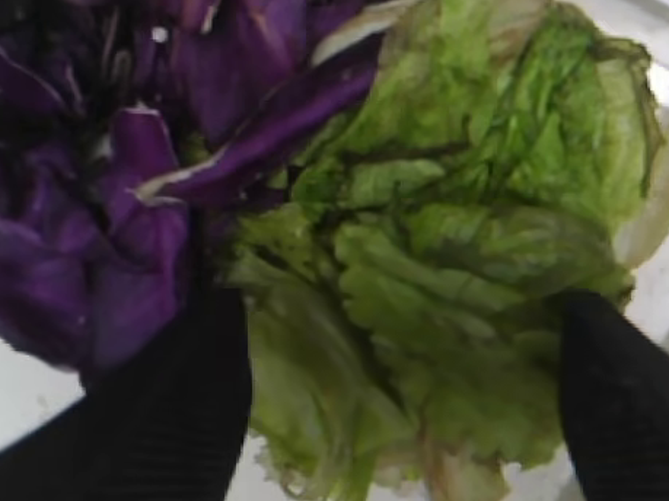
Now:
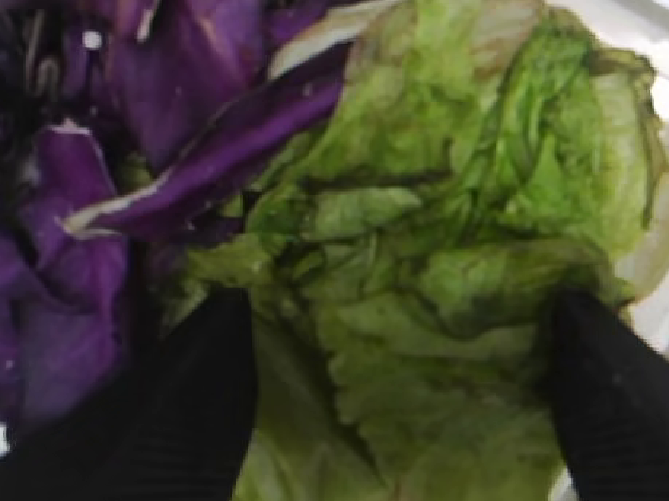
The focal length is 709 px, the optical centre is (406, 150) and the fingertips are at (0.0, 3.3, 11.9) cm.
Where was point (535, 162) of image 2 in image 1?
[539, 134]
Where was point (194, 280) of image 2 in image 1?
[244, 244]
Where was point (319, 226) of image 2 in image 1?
[355, 195]
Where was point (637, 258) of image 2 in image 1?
[636, 226]
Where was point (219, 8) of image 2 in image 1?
[271, 4]
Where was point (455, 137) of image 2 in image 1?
[473, 114]
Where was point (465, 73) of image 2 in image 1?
[482, 58]
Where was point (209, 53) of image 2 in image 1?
[261, 44]
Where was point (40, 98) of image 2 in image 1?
[113, 85]
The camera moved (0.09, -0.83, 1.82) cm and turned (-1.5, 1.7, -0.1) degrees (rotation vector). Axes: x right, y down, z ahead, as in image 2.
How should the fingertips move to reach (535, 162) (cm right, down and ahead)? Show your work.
Same point in image 1: (539, 134)
Lens distortion: small
Without the rotation = (539, 134) rotated by (1.5, -1.7, 0.1) degrees = (517, 116)
Parallax in y = 116 - 162 = -46 px
Pixels from centre = 116 - 150 = -34 px
Depth = (focal length * move down - pixels from centre * move ahead) / parallax = (709 * (-0.83) - (-34) * 1.82) / (-46) = (-588.47 - (-61.88)) / (-46) = -526.59 / (-46) = 11.4 cm
Right of the camera = (x - centre x) * depth / focal length = (535 - 406) * 11.4 / 709 = 2.1 cm
Down from the camera = (y - centre y) * depth / focal length = (162 - 150) * 11.4 / 709 = 0.2 cm
Offset = (right, down, depth) - fingertips = (2.1, 0.2, 11.4) - (0.0, 3.3, 11.9) = (2.1, -3.1, -0.5) cm
Between the fingers? no
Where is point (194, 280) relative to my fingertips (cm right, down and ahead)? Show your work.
Same point in image 1: (244, 244)
Lens distortion: small
Without the rotation = (244, 244) rotated by (1.5, -1.7, 0.1) degrees = (222, 225)
Parallax in y = 225 - 280 = -55 px
Pixels from centre = 225 - 150 = 75 px
Depth = (focal length * move down - pixels from centre * move ahead) / parallax = (709 * (-0.83) - 75 * 1.82) / (-55) = (-588.47 - 136.5) / (-55) = -724.97 / (-55) = 13.2 cm
Right of the camera = (x - centre x) * depth / focal length = (194 - 406) * 13.2 / 709 = -3.9 cm
Down from the camera = (y - centre y) * depth / focal length = (280 - 150) * 13.2 / 709 = 2.4 cm
Offset = (right, down, depth) - fingertips = (-3.9, 2.4, 13.2) - (0.0, 3.3, 11.9) = (-3.9, -0.9, 1.3) cm
Between the fingers? no
